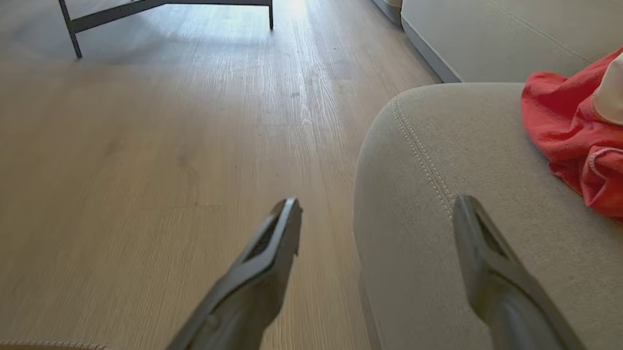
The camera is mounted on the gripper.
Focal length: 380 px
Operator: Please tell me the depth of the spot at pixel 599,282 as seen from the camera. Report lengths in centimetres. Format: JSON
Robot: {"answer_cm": 22.4}
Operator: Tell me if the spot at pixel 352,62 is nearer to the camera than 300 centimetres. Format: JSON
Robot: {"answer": true}
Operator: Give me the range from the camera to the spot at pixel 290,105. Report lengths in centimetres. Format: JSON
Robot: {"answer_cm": 110.1}
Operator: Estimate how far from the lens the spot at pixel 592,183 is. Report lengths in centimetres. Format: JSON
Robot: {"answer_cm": 27.0}
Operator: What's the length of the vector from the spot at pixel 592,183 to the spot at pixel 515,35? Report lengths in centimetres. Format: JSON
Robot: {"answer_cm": 61.5}
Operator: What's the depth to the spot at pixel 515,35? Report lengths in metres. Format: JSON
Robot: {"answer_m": 0.753}
